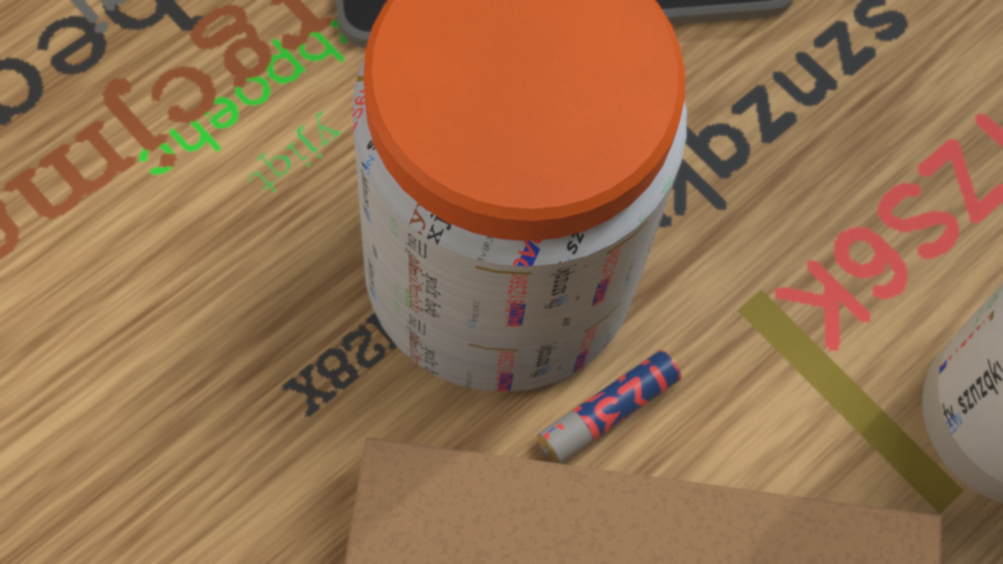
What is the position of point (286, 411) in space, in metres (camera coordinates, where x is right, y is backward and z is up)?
(-0.061, -0.439, -0.036)

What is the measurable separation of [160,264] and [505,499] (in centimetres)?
12.9

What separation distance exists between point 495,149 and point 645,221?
0.043 metres

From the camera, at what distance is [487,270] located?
1.175ft

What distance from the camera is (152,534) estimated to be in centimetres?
42.4

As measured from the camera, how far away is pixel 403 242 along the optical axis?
36.8 cm

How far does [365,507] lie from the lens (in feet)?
1.306

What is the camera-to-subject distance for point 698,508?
15.84 inches

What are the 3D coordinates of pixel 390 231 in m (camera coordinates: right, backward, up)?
(-0.027, -0.370, 0.012)

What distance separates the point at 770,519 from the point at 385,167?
0.453 feet

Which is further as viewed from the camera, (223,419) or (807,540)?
(223,419)

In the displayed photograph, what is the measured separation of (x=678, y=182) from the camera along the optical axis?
18.60 inches

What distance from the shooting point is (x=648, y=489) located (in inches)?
15.89

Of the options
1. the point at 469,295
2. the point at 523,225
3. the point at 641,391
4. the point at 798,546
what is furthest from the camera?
the point at 641,391

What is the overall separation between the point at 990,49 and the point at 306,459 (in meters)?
0.252

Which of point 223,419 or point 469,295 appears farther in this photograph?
point 223,419

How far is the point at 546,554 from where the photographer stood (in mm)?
396
